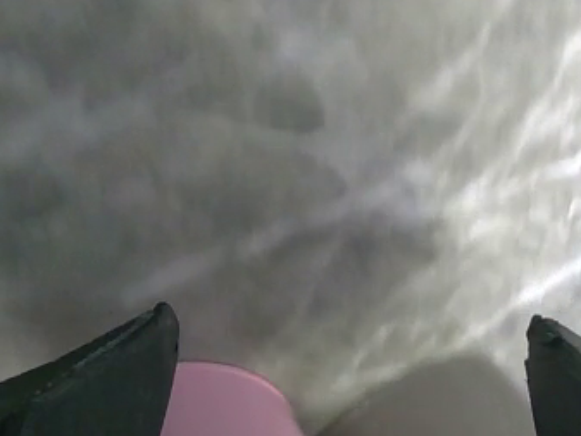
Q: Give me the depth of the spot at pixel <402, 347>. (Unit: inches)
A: Approx. 8.7 in
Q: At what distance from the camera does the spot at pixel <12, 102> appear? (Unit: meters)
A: Approx. 0.124 m
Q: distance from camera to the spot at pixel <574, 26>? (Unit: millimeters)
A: Approx. 172 mm
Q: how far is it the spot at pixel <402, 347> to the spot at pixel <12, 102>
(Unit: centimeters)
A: Approx. 14.3 cm
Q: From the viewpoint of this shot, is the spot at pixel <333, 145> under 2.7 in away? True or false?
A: False
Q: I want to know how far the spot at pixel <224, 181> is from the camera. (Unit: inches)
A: Approx. 6.0 in
